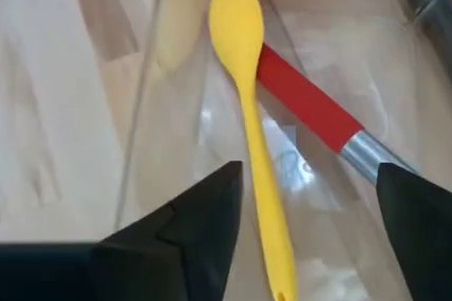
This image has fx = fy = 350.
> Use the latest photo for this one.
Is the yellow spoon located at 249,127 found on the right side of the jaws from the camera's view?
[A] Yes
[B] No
[B] No
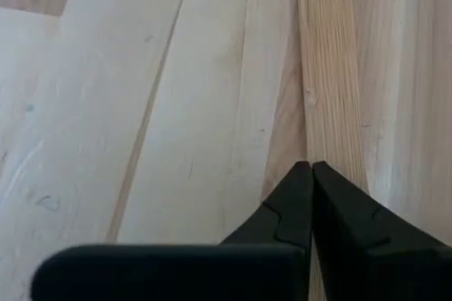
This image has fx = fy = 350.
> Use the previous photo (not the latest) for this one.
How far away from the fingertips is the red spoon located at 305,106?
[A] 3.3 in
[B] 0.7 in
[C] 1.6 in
[A] 3.3 in
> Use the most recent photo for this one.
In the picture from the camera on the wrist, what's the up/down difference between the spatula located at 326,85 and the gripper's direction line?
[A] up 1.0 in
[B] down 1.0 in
[A] up 1.0 in
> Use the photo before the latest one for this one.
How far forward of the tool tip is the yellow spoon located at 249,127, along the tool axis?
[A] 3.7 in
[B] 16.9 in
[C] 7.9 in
[A] 3.7 in
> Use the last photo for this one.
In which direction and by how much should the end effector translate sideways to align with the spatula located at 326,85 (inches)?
Right 0.2 in
